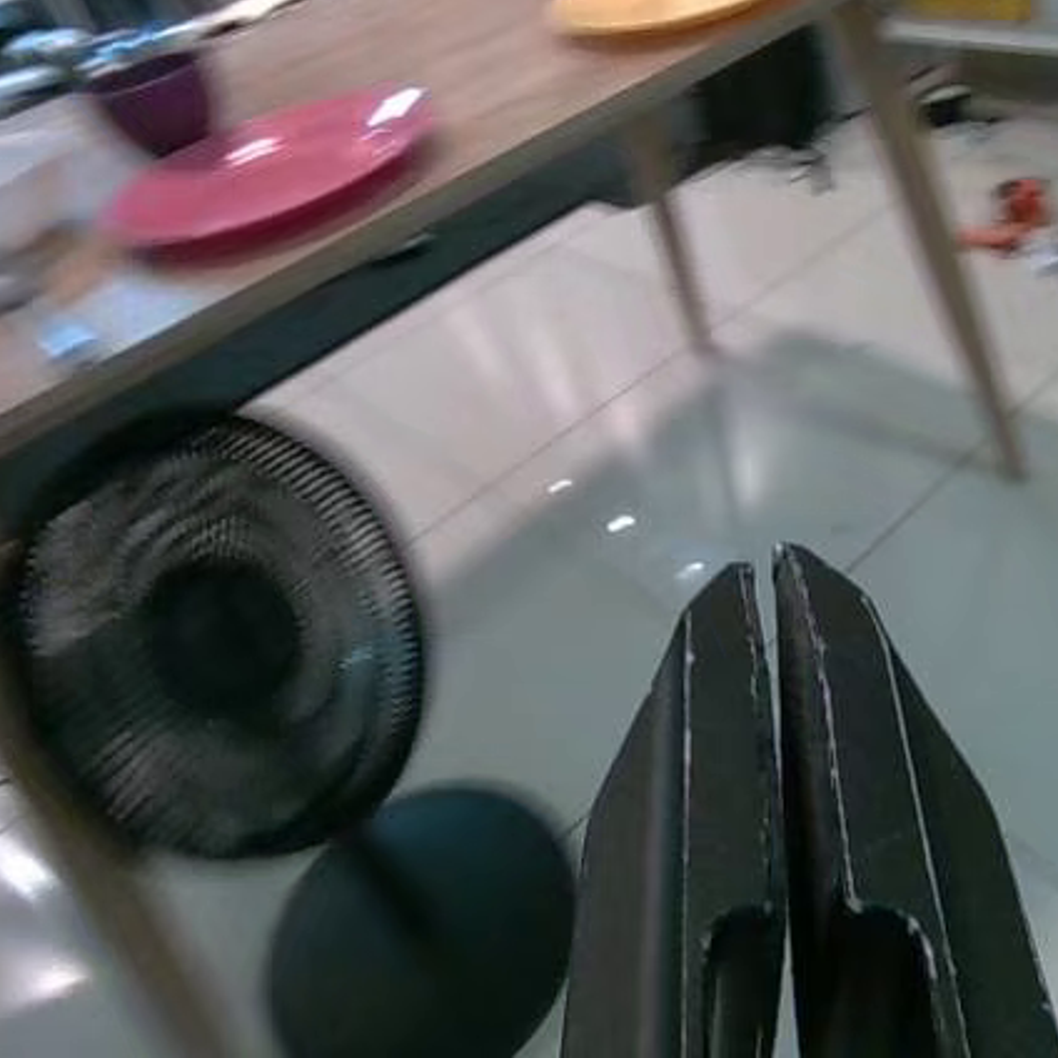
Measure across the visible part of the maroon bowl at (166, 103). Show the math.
Physical size ~ 6.1 cm
Edge pixels: (112, 121), (207, 90)
Size in pixels = sqrt((207 - 112)**2 + (121 - 90)**2) = 100 px
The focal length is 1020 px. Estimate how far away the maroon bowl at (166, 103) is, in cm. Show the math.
Depth = focal length * physical size / size in pixels = 1020 * 6.1 / 100 = 62.2 cm
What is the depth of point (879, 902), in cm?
6.5
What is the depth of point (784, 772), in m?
0.079
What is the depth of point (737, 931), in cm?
6.8
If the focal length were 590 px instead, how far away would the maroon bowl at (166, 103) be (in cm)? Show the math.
Depth = focal length * physical size / size in pixels = 590 * 6.1 / 100 = 36.0 cm
